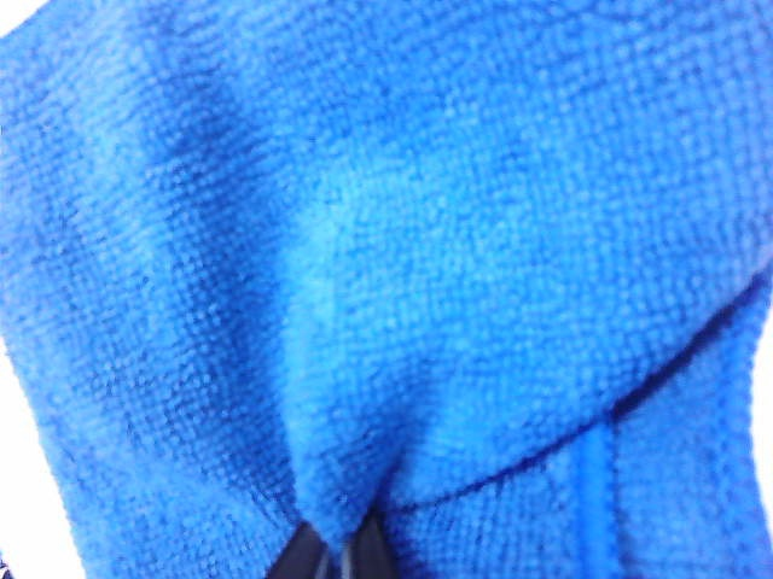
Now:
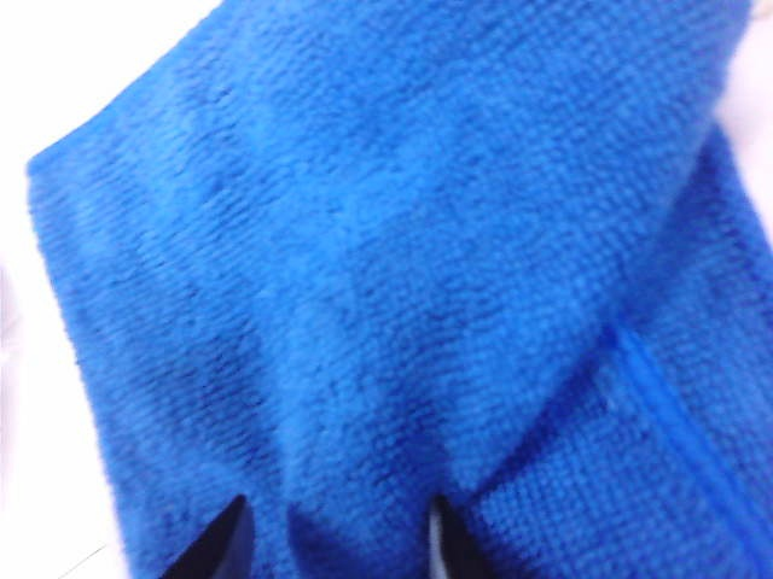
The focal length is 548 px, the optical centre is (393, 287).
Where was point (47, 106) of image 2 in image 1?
out of view
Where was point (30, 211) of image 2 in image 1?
out of view
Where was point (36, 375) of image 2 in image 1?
out of view
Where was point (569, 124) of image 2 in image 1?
moved
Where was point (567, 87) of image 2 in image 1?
moved
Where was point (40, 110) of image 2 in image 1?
out of view
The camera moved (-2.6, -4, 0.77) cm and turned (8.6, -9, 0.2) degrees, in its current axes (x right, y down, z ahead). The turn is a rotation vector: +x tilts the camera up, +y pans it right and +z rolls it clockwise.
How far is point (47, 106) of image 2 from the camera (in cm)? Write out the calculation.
Same point in image 1: out of view, so can't triangulate
Depth ≈ 16.6 cm
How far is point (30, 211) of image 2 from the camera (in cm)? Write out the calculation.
Same point in image 1: out of view, so can't triangulate
Depth ≈ 13.5 cm
